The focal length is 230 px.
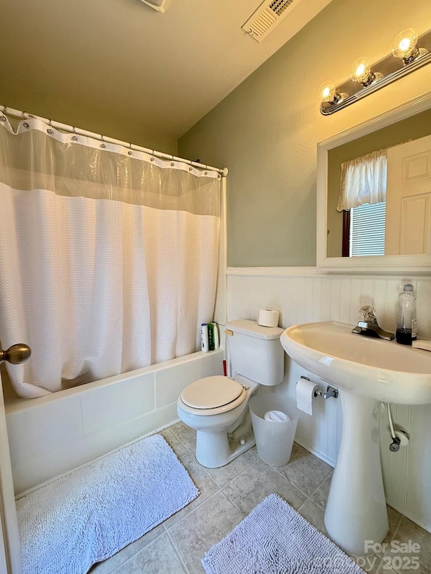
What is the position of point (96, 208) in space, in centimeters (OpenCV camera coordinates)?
(-70, -46, 134)

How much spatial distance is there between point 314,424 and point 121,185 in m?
1.84

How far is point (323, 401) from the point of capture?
1.27 m

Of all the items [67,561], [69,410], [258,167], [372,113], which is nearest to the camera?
[67,561]

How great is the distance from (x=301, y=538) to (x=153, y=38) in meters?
2.50

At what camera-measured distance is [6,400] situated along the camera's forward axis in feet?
3.91

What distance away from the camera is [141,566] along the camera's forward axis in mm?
863

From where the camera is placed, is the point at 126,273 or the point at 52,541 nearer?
the point at 52,541

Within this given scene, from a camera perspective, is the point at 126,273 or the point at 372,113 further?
the point at 126,273

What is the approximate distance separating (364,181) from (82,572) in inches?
75.3

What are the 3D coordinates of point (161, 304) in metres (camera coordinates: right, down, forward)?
(-0.39, 0.12, 1.64)

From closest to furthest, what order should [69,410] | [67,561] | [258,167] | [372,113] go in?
[67,561] → [372,113] → [69,410] → [258,167]

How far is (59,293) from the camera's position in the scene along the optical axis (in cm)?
125

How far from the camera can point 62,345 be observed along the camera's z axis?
1300 millimetres

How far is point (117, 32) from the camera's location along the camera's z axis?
1221 millimetres

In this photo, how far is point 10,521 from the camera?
61cm

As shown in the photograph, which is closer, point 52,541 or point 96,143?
point 52,541

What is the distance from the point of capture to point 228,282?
182 centimetres

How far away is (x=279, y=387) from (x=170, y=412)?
0.77 m

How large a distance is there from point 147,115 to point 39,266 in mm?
1507

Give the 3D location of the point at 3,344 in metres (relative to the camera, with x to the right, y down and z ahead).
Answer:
(-1.06, 0.29, 1.14)

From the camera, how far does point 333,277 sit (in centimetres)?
118

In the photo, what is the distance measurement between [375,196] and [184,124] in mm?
1733
